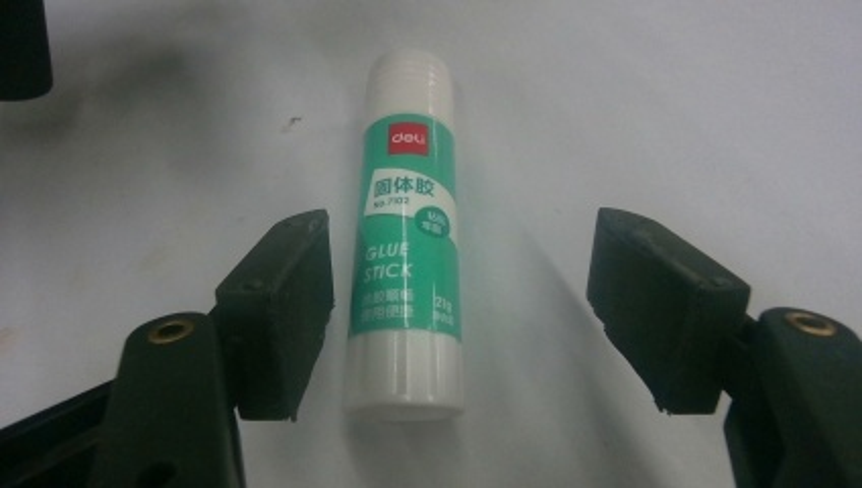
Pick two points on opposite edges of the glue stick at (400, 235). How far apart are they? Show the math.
Physical size ~ 2.2 cm
Opposite edges: (358, 235), (456, 235)
Size in the image = 456 - 358 = 98 px
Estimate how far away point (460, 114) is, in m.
0.146
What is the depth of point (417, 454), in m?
0.097
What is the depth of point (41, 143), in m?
0.143
